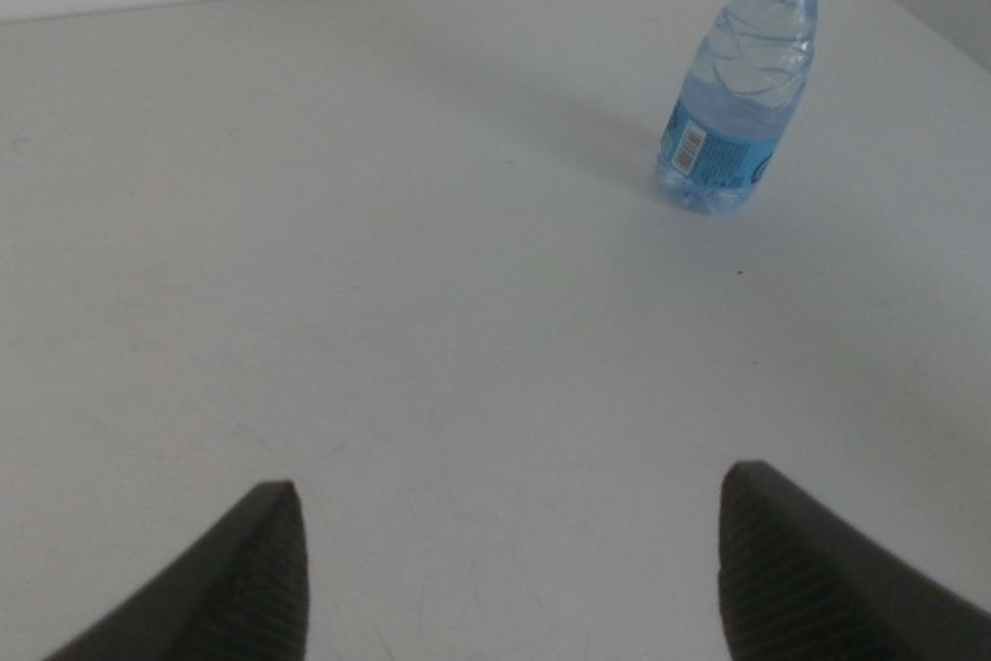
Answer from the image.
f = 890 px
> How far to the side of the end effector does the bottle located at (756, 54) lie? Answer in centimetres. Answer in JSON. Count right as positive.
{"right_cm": 13.5}
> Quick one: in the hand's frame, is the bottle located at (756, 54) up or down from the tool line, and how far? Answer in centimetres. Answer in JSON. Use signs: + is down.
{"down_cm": -2.0}
